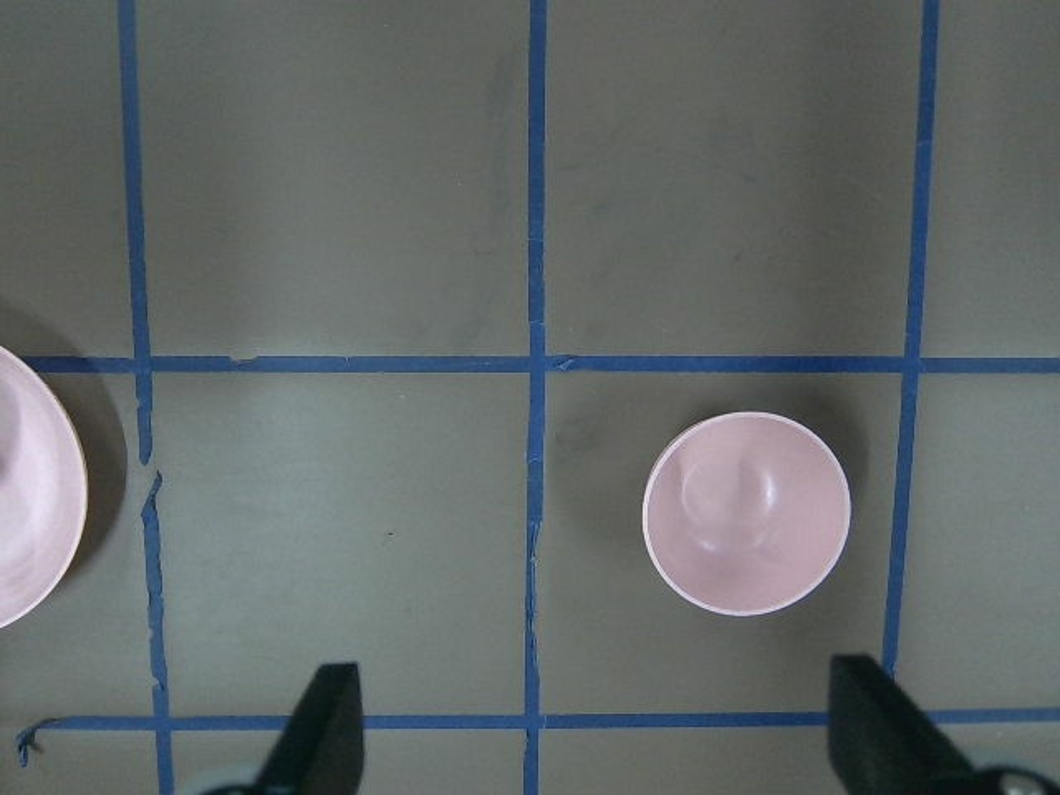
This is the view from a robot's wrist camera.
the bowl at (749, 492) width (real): 12.2 cm
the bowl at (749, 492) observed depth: 49.2 cm
